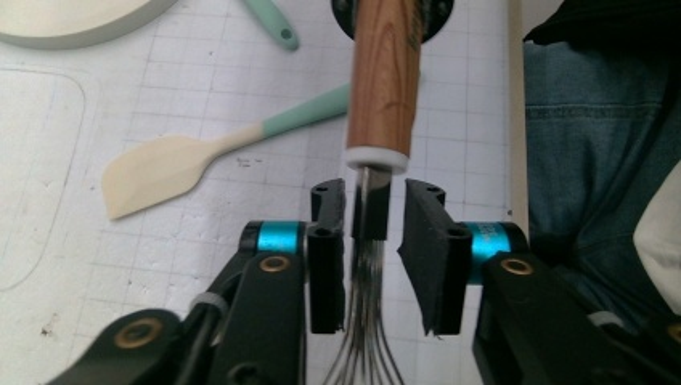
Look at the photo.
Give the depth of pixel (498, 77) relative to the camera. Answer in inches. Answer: 8.7 inches
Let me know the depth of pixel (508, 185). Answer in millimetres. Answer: 206 millimetres
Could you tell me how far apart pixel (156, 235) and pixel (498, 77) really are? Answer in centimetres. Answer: 23.3 centimetres
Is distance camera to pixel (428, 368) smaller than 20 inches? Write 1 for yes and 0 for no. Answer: 1
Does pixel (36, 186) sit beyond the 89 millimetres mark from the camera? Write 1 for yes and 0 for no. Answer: 1
